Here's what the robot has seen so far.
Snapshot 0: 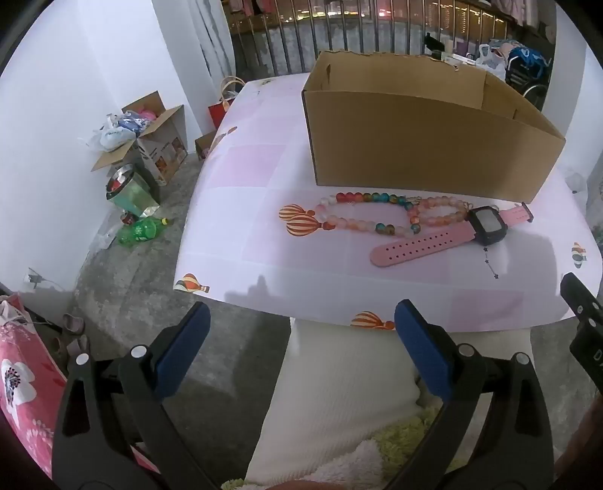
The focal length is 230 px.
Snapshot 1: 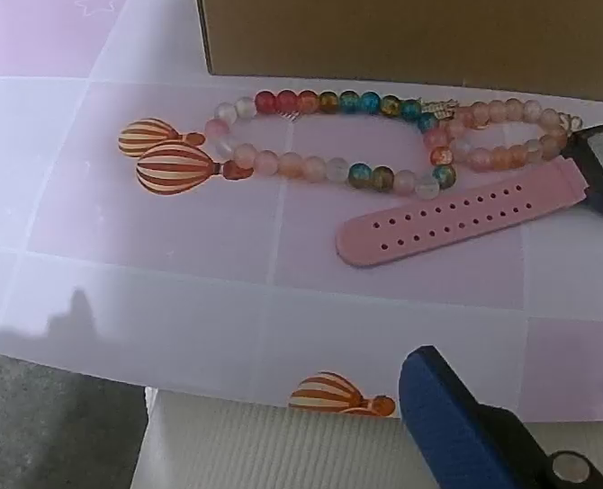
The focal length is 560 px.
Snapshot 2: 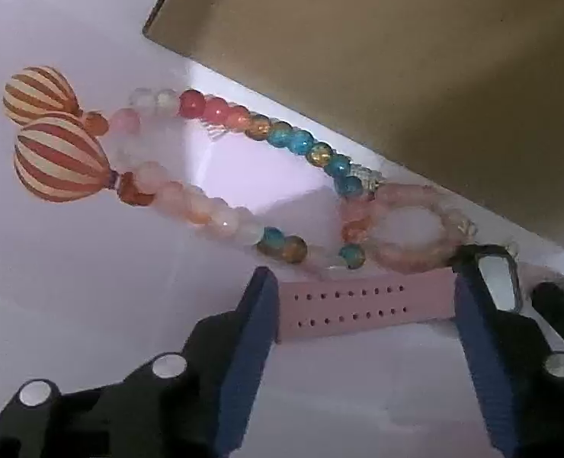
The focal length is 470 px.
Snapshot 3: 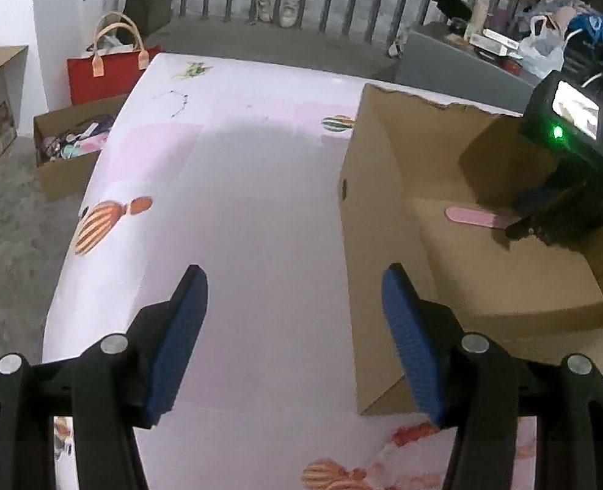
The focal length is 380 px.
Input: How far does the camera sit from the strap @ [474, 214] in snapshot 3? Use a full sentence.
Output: The distance from the camera to the strap @ [474, 214] in snapshot 3 is 0.347 m.
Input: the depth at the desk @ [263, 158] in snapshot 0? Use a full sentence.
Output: The desk @ [263, 158] in snapshot 0 has a depth from the camera of 0.309 m.
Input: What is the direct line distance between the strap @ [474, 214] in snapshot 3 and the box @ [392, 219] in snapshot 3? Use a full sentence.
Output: A string stretched from the strap @ [474, 214] in snapshot 3 to the box @ [392, 219] in snapshot 3 would measure 0.196 m.
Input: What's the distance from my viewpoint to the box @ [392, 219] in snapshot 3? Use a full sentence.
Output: The camera is separated from the box @ [392, 219] in snapshot 3 by 0.196 m.
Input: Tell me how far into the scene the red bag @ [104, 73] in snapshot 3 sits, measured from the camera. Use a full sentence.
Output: As far as I can tell, the red bag @ [104, 73] in snapshot 3 is 0.947 m from the camera.
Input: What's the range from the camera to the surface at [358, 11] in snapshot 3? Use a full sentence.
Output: The surface at [358, 11] in snapshot 3 lies at roughly 1.921 m from the camera.
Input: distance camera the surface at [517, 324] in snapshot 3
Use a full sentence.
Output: From the lens, the surface at [517, 324] in snapshot 3 is about 0.274 m away.
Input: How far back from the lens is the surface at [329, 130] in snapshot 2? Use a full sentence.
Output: The depth of the surface at [329, 130] in snapshot 2 is 0.191 m.
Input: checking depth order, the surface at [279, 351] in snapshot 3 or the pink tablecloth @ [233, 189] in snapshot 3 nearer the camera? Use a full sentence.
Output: Of the two, the surface at [279, 351] in snapshot 3 and the pink tablecloth @ [233, 189] in snapshot 3, the one nearest the camera is the surface at [279, 351] in snapshot 3.
